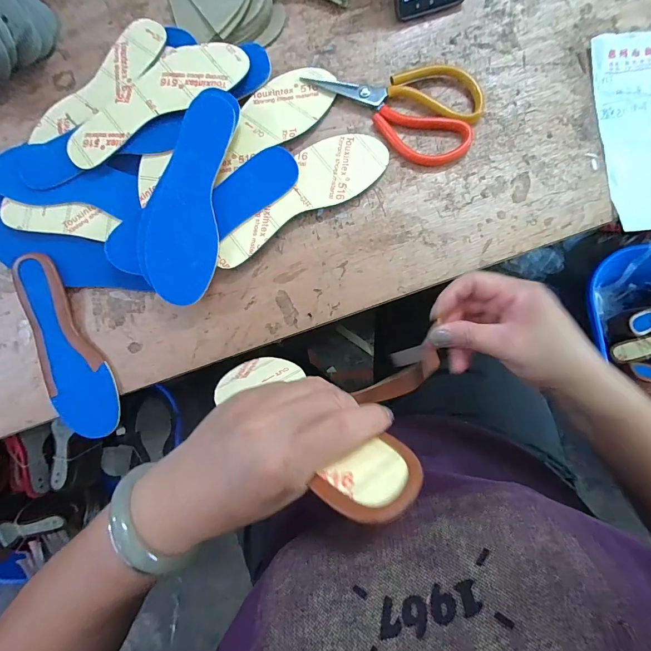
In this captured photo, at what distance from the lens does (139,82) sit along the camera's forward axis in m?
0.390

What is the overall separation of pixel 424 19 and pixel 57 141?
0.431 metres

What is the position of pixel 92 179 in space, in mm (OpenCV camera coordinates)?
(-253, -158, 385)

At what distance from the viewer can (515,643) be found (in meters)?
0.158

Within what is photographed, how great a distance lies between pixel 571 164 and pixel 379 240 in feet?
0.679

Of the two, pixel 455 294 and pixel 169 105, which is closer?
pixel 455 294

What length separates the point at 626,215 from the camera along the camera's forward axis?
34.3 centimetres

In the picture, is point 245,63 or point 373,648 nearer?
point 373,648

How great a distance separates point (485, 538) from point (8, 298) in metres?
0.528

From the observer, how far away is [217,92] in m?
0.370

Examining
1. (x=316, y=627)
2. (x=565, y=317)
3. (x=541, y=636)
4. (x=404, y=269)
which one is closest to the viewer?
(x=541, y=636)

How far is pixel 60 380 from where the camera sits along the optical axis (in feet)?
1.285

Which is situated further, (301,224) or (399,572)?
(301,224)

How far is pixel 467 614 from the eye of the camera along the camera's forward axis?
170mm

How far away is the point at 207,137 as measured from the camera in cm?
36.8

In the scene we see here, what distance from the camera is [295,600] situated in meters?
0.188

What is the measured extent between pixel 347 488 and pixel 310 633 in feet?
0.236

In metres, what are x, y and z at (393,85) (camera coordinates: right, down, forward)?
(0.073, -0.258, 0.382)

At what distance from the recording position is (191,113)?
1.206 feet

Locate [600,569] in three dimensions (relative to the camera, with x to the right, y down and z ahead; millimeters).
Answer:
(130, 115, 168)

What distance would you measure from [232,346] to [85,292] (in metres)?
0.187

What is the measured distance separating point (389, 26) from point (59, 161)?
1.295ft

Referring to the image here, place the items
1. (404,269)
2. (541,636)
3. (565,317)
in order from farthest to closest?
(404,269), (565,317), (541,636)
